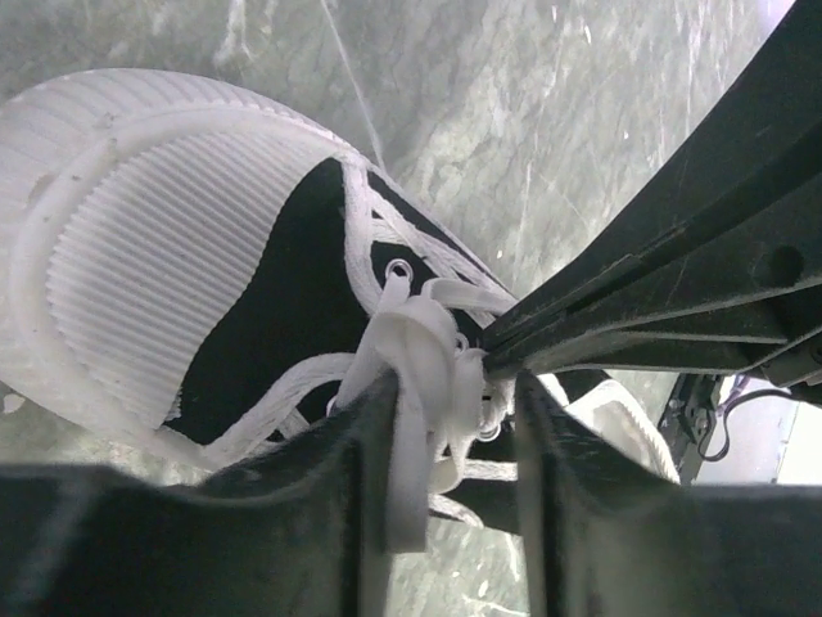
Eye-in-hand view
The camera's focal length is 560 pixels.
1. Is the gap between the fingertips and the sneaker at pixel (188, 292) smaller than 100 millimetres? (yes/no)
Yes.
